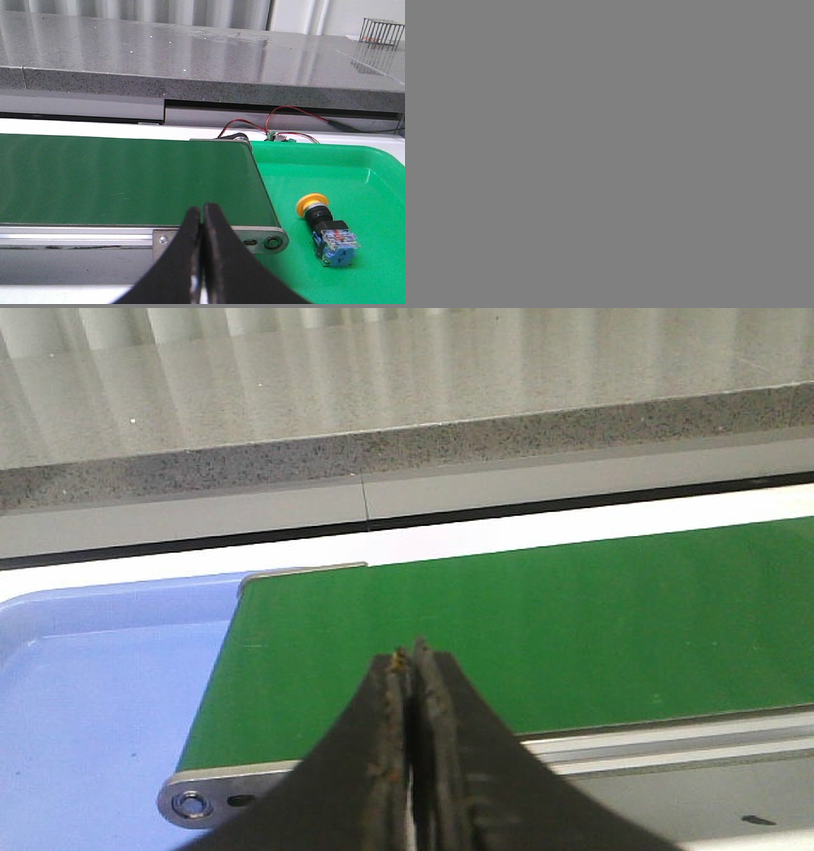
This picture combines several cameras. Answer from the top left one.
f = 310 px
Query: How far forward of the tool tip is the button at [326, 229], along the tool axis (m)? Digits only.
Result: 0.173
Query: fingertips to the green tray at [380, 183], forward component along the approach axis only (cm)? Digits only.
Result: 30.5
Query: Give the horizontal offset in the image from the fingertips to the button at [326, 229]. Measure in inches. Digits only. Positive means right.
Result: +4.9
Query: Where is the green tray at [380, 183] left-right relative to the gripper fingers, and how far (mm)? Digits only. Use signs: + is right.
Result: +251
